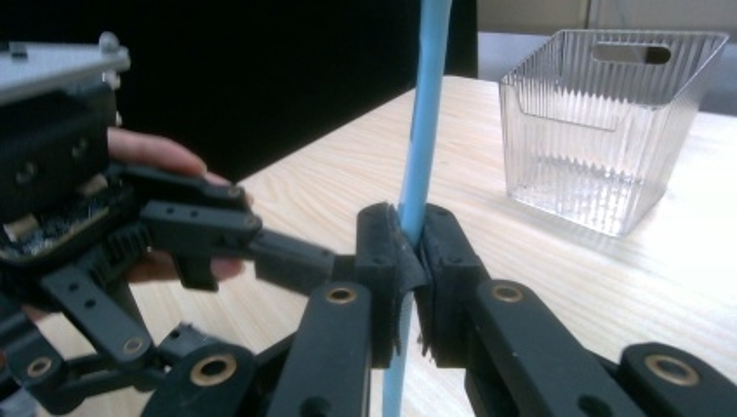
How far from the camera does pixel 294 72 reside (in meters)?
0.725

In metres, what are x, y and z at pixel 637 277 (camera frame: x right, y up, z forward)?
(0.176, -0.045, 0.246)

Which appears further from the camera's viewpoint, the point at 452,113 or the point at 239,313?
the point at 452,113

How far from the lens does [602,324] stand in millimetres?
226

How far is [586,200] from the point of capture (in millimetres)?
273

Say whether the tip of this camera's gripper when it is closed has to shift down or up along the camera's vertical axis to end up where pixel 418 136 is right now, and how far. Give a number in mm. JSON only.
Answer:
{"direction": "up", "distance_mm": 21}

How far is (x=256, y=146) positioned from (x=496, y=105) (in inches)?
17.60

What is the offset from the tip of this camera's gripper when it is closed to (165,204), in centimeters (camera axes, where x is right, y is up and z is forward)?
(-9.4, 0.8, 4.6)

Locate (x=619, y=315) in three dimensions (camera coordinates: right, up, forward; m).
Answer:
(0.153, -0.065, 0.228)

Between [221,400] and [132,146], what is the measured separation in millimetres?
150

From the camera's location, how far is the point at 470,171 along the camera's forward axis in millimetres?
378

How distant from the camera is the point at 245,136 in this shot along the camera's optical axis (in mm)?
701

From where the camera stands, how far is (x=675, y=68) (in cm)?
26.0

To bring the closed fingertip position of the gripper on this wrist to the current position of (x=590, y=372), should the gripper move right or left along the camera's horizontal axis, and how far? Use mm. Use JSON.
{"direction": "right", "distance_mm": 20}

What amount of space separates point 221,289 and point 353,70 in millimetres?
622

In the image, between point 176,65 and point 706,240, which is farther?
point 176,65

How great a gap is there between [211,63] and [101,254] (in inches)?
22.42

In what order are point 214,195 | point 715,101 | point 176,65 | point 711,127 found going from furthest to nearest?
point 715,101 → point 176,65 → point 711,127 → point 214,195

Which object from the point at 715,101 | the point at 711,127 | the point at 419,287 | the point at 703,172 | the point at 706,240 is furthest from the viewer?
the point at 715,101

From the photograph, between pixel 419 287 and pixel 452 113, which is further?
pixel 452 113

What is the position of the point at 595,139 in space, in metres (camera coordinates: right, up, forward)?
(0.146, 0.044, 0.241)

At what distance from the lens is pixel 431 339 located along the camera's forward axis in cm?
7.6

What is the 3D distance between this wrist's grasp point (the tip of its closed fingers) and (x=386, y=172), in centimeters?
29.8

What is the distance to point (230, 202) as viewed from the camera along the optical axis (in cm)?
16.7

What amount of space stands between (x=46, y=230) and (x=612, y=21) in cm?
176.2

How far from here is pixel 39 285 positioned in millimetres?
124

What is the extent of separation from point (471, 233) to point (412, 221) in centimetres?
23.6
